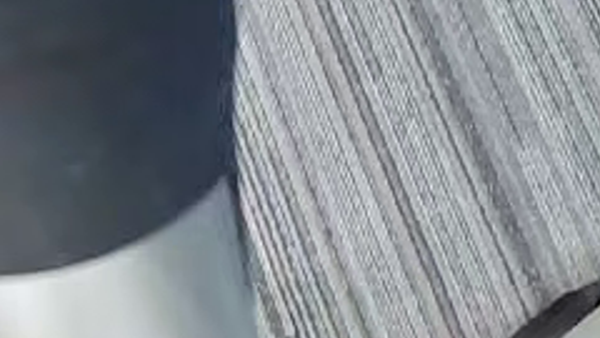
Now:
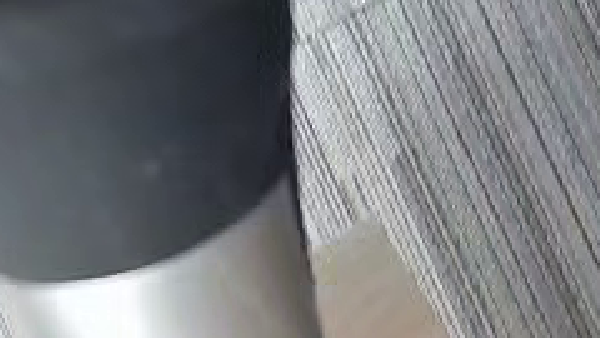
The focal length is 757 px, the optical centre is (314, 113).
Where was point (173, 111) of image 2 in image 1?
on the gripper
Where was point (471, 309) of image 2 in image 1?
out of view
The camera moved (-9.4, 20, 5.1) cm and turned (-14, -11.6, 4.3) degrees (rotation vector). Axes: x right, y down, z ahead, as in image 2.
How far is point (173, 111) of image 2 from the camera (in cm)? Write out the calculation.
Match in image 1: it moves with the camera, so can't triangulate
Depth by eye: about 5.5 cm
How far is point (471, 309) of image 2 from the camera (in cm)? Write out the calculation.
Match in image 1: out of view, so can't triangulate
Depth by eye: about 66.3 cm
